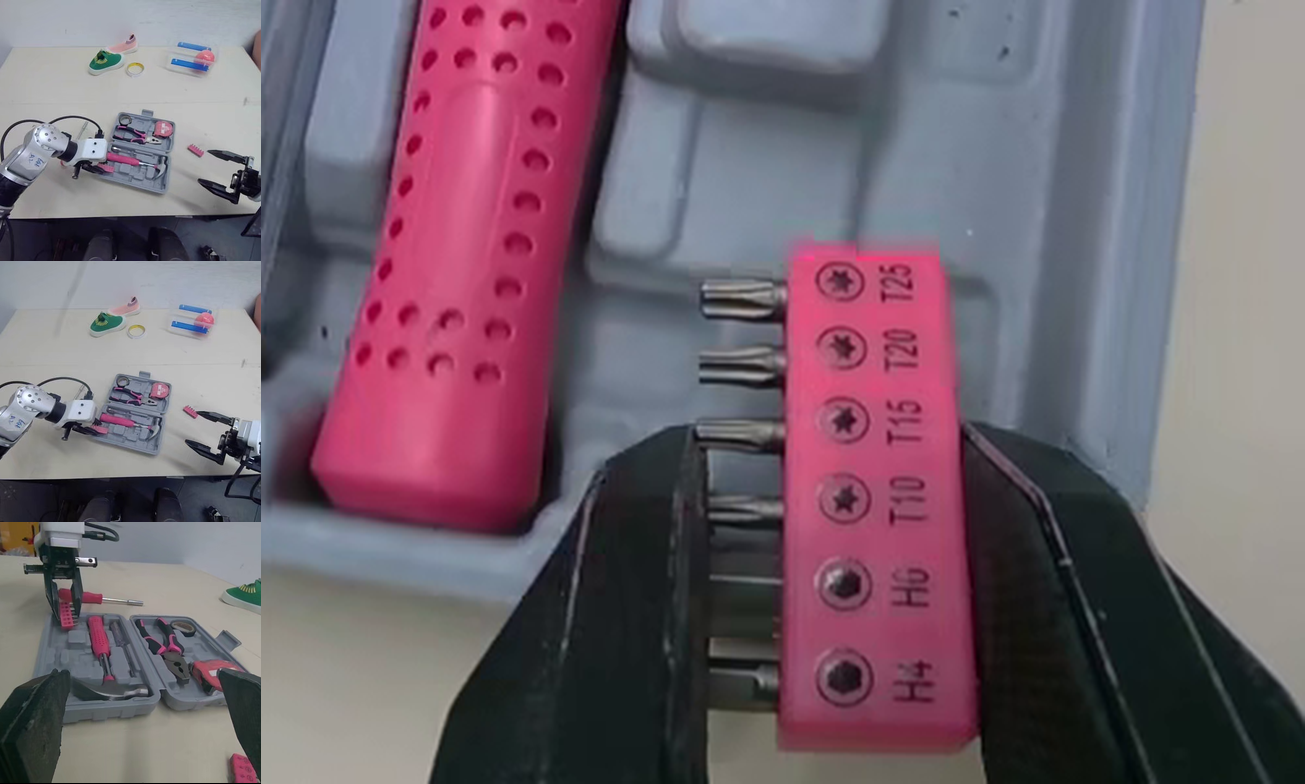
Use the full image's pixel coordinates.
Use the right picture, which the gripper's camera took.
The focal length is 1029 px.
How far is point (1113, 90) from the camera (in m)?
0.103
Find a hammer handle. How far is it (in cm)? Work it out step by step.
Pixel: (500, 128)
Edge pixels: (400, 119), (592, 153)
Apparent span = √((592 - 400)² + (153 - 119)²) = 195 px
Actual span ≈ 2.1 cm
Distance from the camera = focal length × actual span / apparent span = 1029 × 2.1 / 195 = 11.1 cm
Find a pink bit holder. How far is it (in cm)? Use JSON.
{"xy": [873, 518], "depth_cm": 8.8}
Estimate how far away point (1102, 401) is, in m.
0.094
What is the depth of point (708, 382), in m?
0.106
